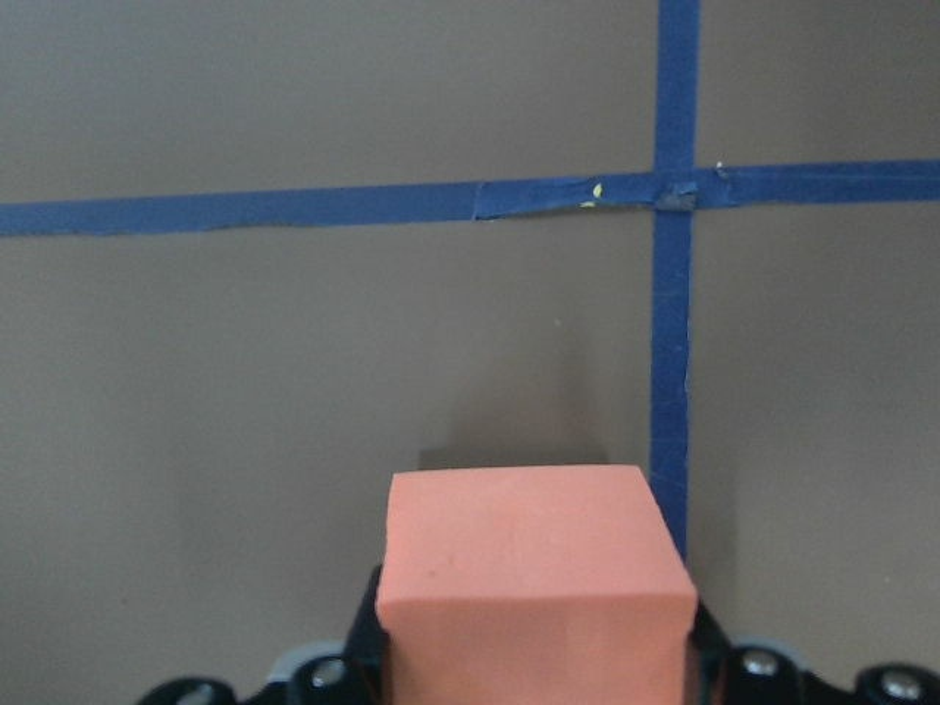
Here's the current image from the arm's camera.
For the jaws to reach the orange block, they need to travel 0.0 cm right, 1.9 cm up and 3.3 cm back.
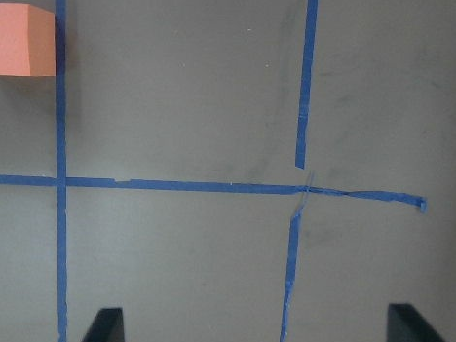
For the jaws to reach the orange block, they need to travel 19.4 cm left, 13.4 cm up and 23.6 cm forward.
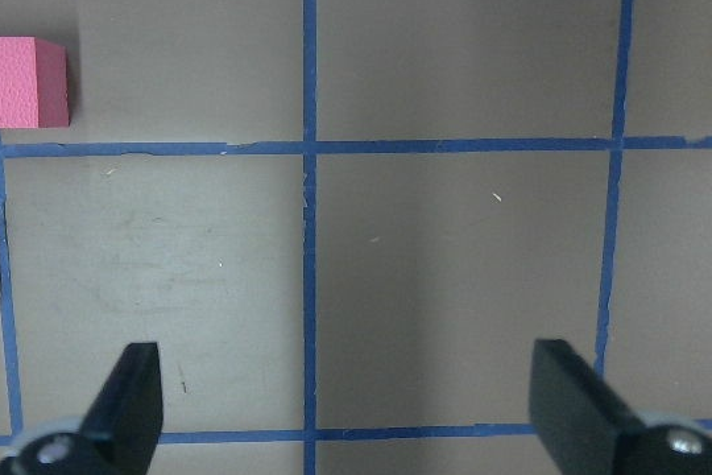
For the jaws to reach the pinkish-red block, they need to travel 21.2 cm left, 6.5 cm up and 25.9 cm forward.
